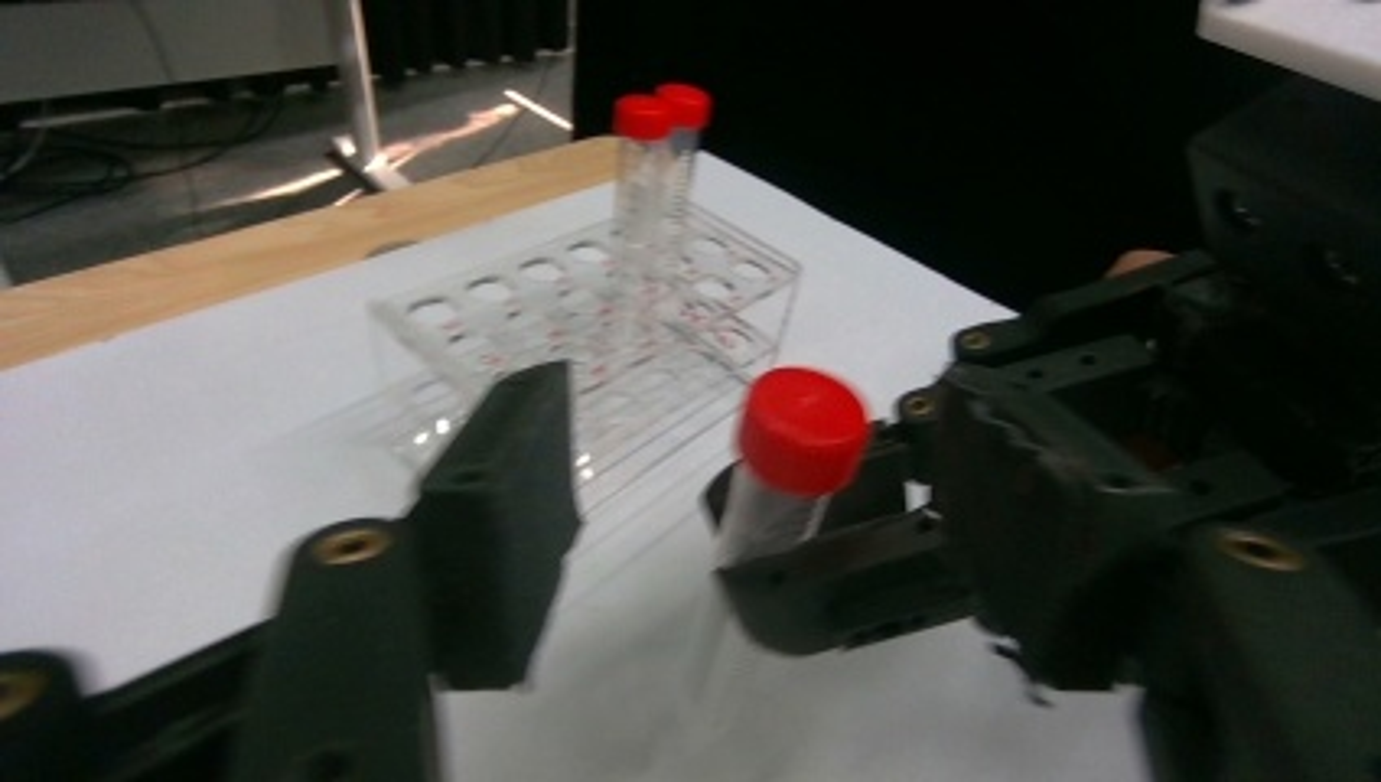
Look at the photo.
(1) The glossy red ribbed cap seen at (802, 425) width? I need it in cm.
Solution: Approx. 2.0 cm.
(2) The glossy red ribbed cap seen at (802, 425) and the red screw cap seen at (688, 99): which one is nearer to the camera?
Solution: The glossy red ribbed cap.
